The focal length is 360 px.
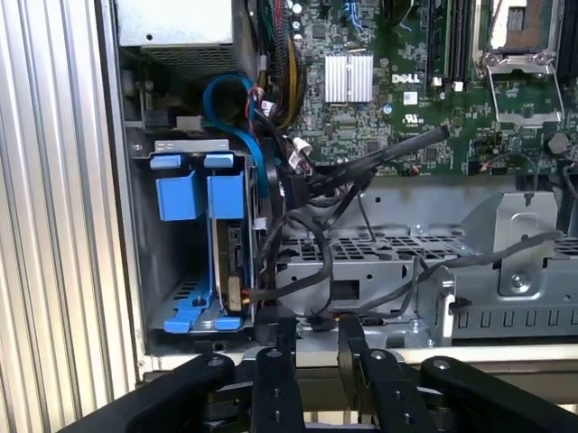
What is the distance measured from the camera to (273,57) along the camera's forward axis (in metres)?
0.327

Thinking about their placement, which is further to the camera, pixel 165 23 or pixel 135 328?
pixel 135 328

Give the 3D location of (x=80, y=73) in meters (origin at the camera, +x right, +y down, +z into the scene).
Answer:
(-0.207, -0.146, 0.350)

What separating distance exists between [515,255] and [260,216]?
20.5 centimetres

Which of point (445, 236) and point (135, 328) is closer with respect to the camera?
point (135, 328)

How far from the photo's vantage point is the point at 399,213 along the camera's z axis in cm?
37.1

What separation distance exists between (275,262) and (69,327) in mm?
276

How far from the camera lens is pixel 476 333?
0.965 ft

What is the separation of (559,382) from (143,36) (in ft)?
1.071

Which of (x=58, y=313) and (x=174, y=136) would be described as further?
(x=58, y=313)

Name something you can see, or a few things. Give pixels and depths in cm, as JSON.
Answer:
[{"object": "grey computer case", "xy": [122, 226], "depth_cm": 20.6}, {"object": "grey sheet-metal drive cage", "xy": [172, 289], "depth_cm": 28.9}, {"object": "blue drive frames", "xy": [226, 197], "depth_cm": 21.6}, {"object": "green board", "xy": [406, 81], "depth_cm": 33.4}]

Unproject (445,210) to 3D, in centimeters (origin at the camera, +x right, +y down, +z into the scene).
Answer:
(16.3, -1.0, 37.1)

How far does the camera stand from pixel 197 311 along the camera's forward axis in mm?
254

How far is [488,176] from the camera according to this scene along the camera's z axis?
36.3 centimetres

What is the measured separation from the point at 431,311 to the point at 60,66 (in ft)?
1.331

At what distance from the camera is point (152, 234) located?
24.5cm

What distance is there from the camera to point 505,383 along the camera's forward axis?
9.8 centimetres

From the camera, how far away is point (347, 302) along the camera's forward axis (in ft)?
0.938
